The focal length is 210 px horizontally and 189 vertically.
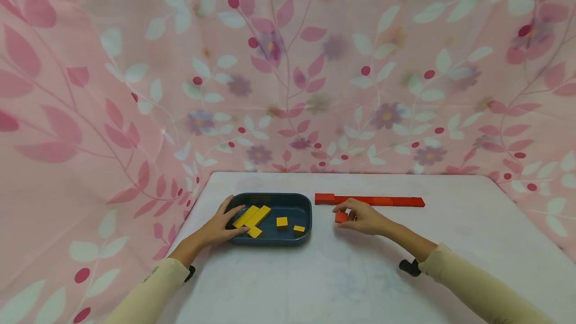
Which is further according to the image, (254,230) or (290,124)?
(290,124)

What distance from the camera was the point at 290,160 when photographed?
29.85 inches

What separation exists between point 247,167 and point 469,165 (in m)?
0.787

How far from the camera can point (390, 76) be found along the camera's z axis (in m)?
0.544

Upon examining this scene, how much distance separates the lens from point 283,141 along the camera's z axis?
70.1cm

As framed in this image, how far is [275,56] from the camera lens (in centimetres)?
51.7

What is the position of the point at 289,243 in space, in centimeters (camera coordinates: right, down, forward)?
(0.0, 24.4, 56.7)

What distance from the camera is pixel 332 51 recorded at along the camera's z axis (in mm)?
506

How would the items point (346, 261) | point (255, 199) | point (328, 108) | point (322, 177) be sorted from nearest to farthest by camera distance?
point (346, 261) < point (328, 108) < point (255, 199) < point (322, 177)

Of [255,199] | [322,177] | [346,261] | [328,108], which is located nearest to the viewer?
[346,261]

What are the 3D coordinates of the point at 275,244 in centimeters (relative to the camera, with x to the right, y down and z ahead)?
(-3.8, 24.7, 57.1)

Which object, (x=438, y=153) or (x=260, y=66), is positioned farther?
(x=438, y=153)

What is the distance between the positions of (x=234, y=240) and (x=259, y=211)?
11.0 centimetres

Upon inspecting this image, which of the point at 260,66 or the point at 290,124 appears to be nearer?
the point at 260,66

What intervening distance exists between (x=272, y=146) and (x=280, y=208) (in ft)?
0.765

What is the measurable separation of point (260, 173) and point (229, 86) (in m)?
0.364

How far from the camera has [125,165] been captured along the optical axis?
37.6 cm

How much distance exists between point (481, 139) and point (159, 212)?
3.125 feet

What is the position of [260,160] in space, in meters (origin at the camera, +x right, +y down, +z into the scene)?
(-0.109, -0.005, 0.773)

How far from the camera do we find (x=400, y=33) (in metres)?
0.472

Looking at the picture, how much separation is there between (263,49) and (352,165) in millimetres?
493

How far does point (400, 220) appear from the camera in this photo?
1.886 ft

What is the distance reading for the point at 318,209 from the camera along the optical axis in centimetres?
64.4
